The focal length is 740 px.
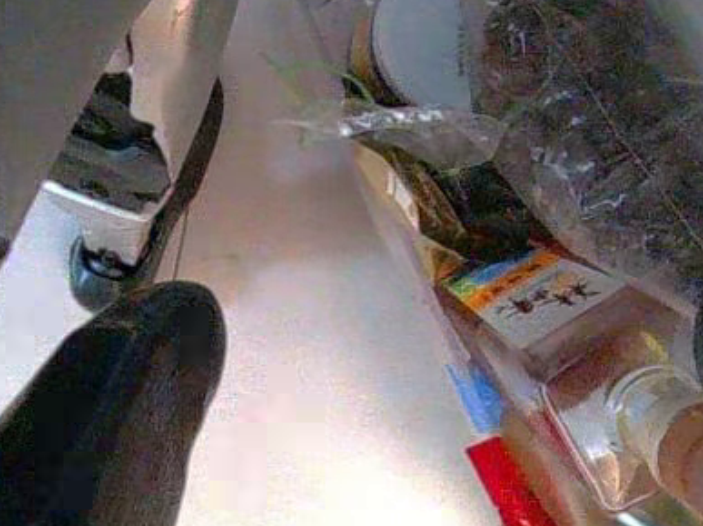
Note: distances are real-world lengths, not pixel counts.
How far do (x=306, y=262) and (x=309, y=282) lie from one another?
17 mm

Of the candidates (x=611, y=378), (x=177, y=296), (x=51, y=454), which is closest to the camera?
(x=51, y=454)

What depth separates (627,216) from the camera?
28.5cm

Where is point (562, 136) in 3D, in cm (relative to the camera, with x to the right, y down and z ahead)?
(8.4, -5.1, 29.6)

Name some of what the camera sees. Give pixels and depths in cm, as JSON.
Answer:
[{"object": "bottle", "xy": [625, 428], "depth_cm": 24.8}]

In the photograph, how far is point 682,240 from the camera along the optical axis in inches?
10.93

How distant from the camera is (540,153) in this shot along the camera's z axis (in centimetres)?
29.9

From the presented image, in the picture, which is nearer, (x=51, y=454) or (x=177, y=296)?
(x=51, y=454)

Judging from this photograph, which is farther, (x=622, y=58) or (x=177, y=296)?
(x=622, y=58)

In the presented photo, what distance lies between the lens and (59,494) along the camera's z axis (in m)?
0.062

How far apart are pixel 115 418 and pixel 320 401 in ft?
1.667

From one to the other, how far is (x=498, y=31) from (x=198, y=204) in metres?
0.332

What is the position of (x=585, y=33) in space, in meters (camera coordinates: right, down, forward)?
(0.095, -0.094, 0.300)

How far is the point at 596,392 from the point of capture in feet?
0.880

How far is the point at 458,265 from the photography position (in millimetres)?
354

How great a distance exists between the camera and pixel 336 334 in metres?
0.584

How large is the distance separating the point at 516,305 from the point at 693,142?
9.3 cm

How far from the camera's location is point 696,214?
0.278 meters
